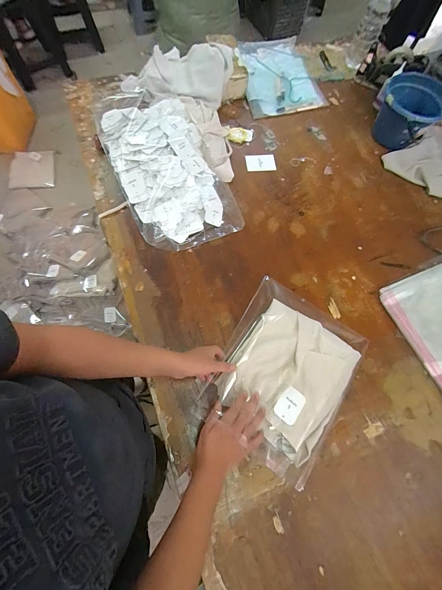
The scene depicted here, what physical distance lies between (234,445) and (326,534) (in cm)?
26.8

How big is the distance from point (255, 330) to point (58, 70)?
2182mm

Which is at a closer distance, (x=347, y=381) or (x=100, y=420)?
(x=100, y=420)

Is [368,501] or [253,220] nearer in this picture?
[368,501]

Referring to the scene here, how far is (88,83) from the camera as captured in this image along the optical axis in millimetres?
906

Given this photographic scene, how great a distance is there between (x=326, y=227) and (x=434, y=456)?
59.0 centimetres

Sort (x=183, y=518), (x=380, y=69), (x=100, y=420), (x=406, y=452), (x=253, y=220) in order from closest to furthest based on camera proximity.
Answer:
(x=100, y=420)
(x=183, y=518)
(x=406, y=452)
(x=253, y=220)
(x=380, y=69)

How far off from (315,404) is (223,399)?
0.651ft

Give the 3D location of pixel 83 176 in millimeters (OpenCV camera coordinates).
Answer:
(-828, -711, 1601)

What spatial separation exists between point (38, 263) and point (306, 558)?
145.7cm

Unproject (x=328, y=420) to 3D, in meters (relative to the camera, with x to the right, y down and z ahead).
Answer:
(0.228, 0.265, 0.566)

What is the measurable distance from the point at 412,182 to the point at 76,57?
8.000 ft

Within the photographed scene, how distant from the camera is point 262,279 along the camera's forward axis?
27.20 inches

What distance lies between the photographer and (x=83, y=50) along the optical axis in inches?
75.12

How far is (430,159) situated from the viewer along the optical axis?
2.696ft

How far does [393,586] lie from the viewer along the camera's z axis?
0.50m

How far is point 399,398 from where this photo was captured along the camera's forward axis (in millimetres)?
611

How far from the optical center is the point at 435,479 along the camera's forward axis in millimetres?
555

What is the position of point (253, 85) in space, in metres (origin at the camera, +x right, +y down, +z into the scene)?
(0.108, -0.697, 0.889)

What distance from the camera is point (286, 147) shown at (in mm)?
851

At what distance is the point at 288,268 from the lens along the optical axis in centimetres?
71.7

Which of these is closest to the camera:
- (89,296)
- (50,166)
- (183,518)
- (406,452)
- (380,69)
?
(183,518)

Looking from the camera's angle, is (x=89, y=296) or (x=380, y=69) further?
(x=89, y=296)
